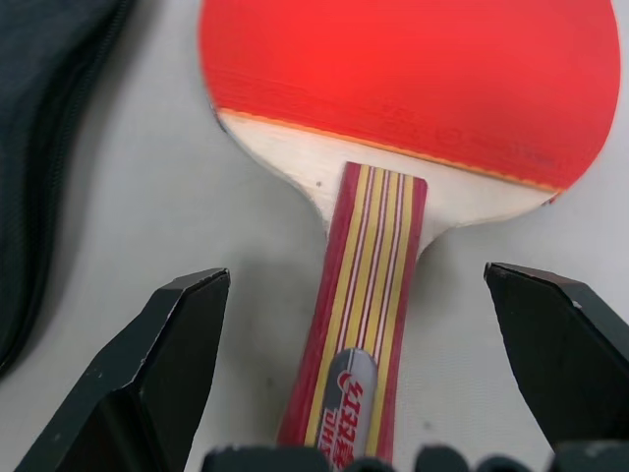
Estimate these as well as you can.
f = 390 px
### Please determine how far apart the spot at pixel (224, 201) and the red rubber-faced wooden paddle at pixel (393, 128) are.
Roughly 0.061 meters.

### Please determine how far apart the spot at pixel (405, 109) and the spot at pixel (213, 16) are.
Roughly 0.072 meters.

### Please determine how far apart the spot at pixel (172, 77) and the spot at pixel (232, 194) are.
Roughly 0.049 meters.

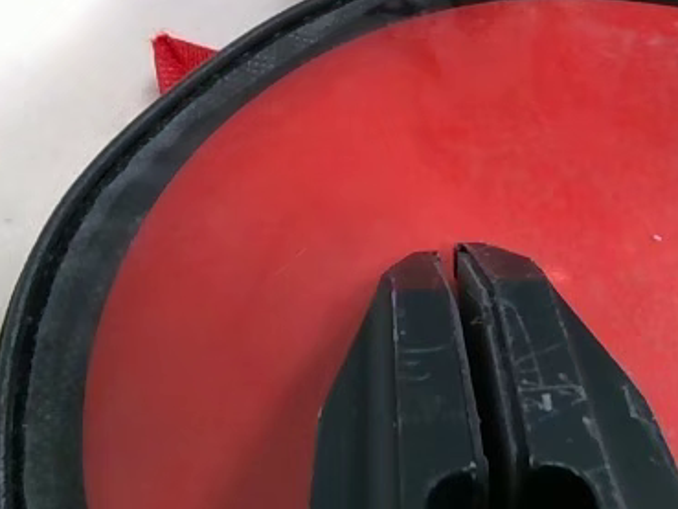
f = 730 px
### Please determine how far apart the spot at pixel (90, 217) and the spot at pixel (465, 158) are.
Roughly 0.060 meters.

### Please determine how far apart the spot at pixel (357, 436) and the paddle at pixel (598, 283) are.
Roughly 0.057 meters.

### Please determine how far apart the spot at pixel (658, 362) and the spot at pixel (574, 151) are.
Roughly 0.039 meters.

